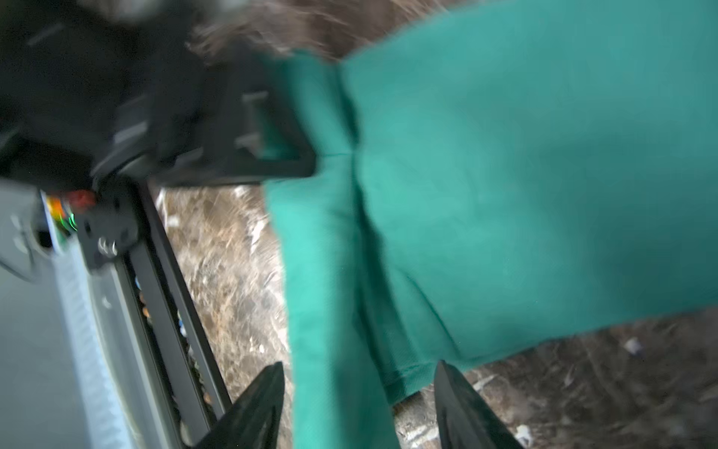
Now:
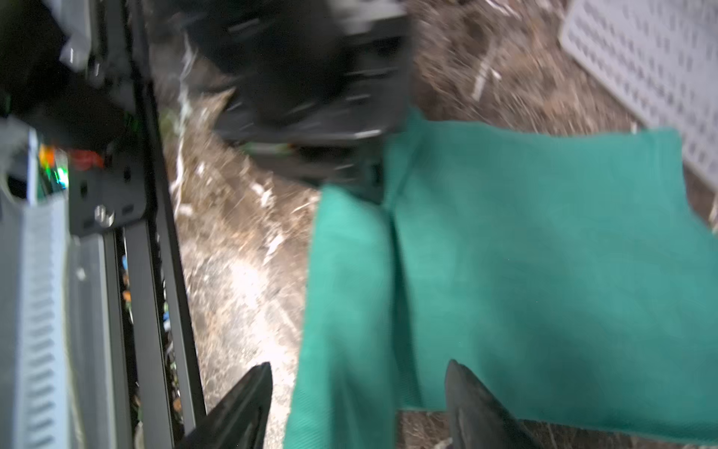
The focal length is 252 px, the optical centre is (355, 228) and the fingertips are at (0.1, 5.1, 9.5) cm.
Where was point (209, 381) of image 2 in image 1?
[228, 373]
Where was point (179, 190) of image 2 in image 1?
[164, 204]
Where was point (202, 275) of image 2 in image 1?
[201, 278]
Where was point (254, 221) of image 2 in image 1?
[233, 214]
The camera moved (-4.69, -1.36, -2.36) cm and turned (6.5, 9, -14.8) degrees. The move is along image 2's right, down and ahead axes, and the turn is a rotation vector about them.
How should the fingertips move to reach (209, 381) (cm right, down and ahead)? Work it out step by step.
In image 1: (228, 373)
Lens distortion: small
Without the rotation = (228, 373) rotated by (-6.5, -9, 14.8) degrees = (116, 382)
Parallax in x = 116 - 209 = -93 px
Pixels from centre = 116 - 355 = -239 px
Depth = (focal length × move right - pixels from centre × move ahead) / parallax = (252 × (-4.69) - (-239) × (-2.36)) / (-93) = (-1181.88 - 564.04) / (-93) = -1745.92 / (-93) = 18.8 cm
Right of the camera ≈ -10.9 cm
Down from the camera ≈ 10.7 cm
Offset = (right, down, depth) - fingertips = (-10.9, 10.7, 18.8) - (0.1, 5.1, 9.5) = (-11.0, 5.6, 9.3) cm
Would the fingertips close on that exact spot? no
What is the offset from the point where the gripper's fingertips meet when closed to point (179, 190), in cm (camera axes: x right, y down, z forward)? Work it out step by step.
In image 1: (164, 204)
Lens distortion: small
Without the rotation = (164, 204) rotated by (-6.5, -9, 14.8) degrees = (108, 171)
Parallax in x = 108 - 179 = -71 px
Pixels from centre = 108 - 355 = -247 px
Depth = (focal length × move right - pixels from centre × move ahead) / parallax = (252 × (-4.69) - (-247) × (-2.36)) / (-71) = (-1181.88 - 582.92) / (-71) = -1764.8 / (-71) = 24.9 cm
Right of the camera ≈ -17.4 cm
Down from the camera ≈ -3.5 cm
Offset = (right, down, depth) - fingertips = (-17.4, -3.5, 24.9) - (0.1, 5.1, 9.5) = (-17.5, -8.6, 15.4) cm
Would the fingertips close on that exact spot? no
